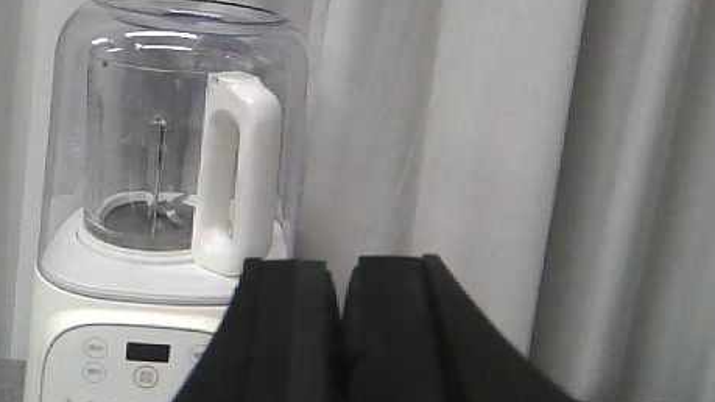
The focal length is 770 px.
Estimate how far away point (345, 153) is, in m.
0.727
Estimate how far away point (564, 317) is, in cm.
78.8
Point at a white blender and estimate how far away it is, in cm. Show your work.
Location: (173, 183)
Edge pixels: (40, 232), (290, 255)
Span in the image = √((290 − 40)² + (255 − 232)²) = 251 px
Physical span ≈ 20.3 cm
Distance = focal length × physical span / span in the image = 770 × 20.3 / 251 = 62.3 cm
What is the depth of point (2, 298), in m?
0.744
